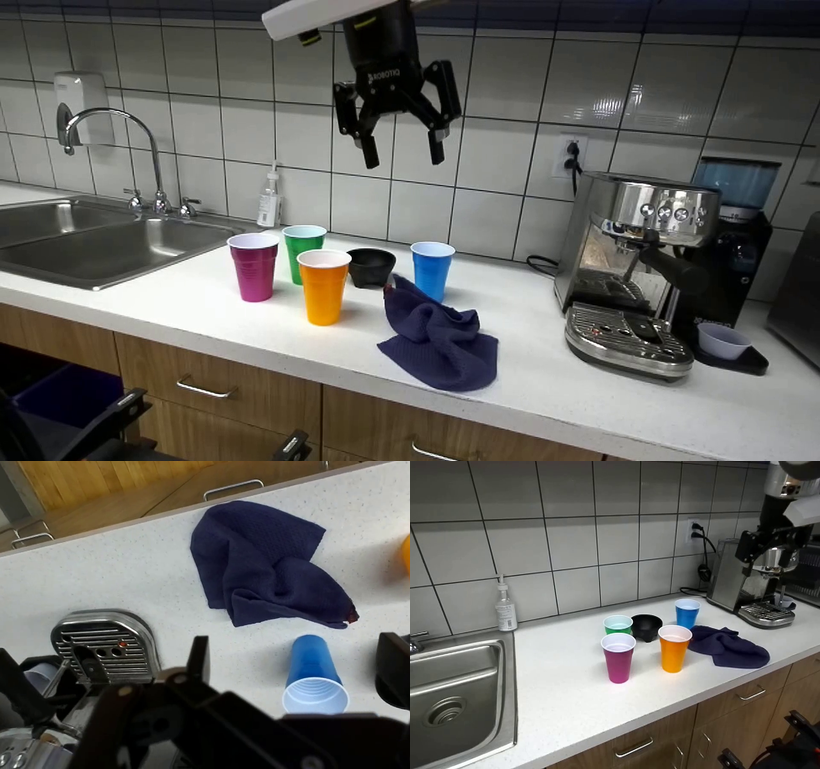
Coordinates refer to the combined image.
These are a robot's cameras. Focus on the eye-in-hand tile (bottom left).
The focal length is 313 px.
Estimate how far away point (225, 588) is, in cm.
43.9
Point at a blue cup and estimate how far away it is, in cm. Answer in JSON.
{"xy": [311, 660], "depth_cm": 45.5}
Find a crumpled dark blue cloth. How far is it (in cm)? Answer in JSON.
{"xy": [257, 563], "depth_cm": 42.5}
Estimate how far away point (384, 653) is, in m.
0.151
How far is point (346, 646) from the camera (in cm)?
52.0
